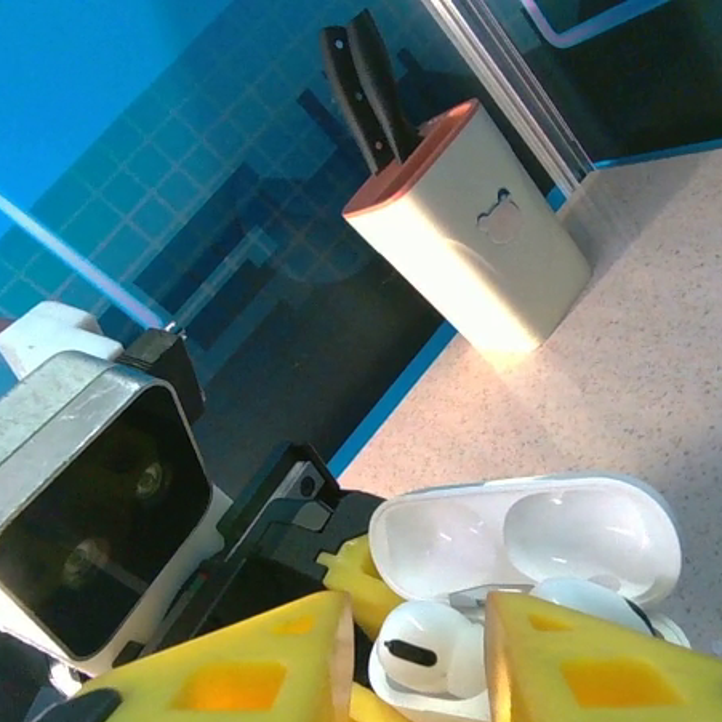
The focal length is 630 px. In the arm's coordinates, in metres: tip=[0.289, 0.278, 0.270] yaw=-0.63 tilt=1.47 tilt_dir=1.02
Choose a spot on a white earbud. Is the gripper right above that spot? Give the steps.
White earbud: pixel (428, 644)
Spot straight below the gripper: (482, 670)
Gap right in the image ≈ -0.008 m
Gap up in the image ≈ 0.006 m
Image right, in the arm's axes = (cos(yaw), sin(yaw)) = (cos(-0.63), sin(-0.63)) = (0.808, -0.589)
Image up, in the arm's axes = (-sin(yaw), cos(yaw)) = (0.589, 0.808)
Move = gap right * image right + gap up * image up = -0.008 * (0.808, -0.589) + 0.006 * (0.589, 0.808) = (-0.003, 0.010) m
New position = tip + move = (0.289, 0.278) + (-0.003, 0.010) = (0.286, 0.288) m
Distance to move = sqrt((-0.003)^2 + 0.010^2) = 0.010 m
Lined up (within 0.02 m)? 0.010 < 0.02, so yes
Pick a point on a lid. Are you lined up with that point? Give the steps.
Lid: pixel (602, 529)
Spot straight below the gripper: (482, 670)
Gap right in the image ≈ 0.026 m
Gap up in the image ≈ 0.013 m
Image right, in the arm's axes = (cos(yaw), sin(yaw)) = (cos(-0.63), sin(-0.63)) = (0.808, -0.589)
Image up, in the arm's axes = (-sin(yaw), cos(yaw)) = (0.589, 0.808)
Move = gap right * image right + gap up * image up = 0.026 * (0.808, -0.589) + 0.013 * (0.589, 0.808) = (0.029, -0.005) m
New position = tip + move = (0.289, 0.278) + (0.029, -0.005) = (0.318, 0.273) m
Distance to move = sqrt(0.029^2 + (-0.005)^2) = 0.029 m
Lined up (within 0.02 m)? 0.029 >= 0.02, so no
